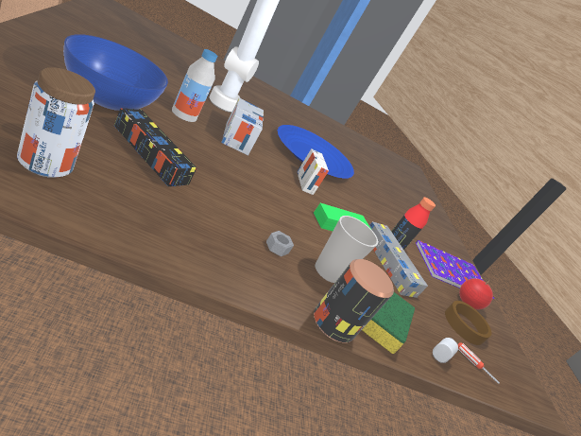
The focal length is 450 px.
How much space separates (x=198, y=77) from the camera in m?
0.933

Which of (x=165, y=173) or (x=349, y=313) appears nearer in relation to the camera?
(x=349, y=313)

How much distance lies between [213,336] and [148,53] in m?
0.836

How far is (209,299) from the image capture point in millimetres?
607

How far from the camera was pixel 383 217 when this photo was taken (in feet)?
3.687

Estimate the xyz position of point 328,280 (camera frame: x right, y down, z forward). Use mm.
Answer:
(65, 108, 776)

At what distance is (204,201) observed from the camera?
775 millimetres

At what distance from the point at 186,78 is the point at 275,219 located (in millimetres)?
367

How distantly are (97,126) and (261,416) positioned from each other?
2.925 feet

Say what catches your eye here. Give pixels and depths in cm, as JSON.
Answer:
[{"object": "sponge", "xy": [391, 323], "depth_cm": 71.0}, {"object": "plate", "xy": [308, 141], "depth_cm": 125.5}, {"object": "box", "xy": [243, 127], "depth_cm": 96.9}, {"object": "bowl", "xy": [115, 68], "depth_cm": 92.7}]

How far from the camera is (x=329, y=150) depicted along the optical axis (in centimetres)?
126.7

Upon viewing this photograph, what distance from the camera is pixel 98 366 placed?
113.2cm

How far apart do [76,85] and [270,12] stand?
1.868 feet

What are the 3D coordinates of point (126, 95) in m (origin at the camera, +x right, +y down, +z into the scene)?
(-0.293, -0.219, 0.802)

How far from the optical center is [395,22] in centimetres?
236.1

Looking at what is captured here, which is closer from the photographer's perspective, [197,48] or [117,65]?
[117,65]

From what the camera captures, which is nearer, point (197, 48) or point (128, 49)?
point (128, 49)

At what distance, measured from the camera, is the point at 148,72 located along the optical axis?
0.932m
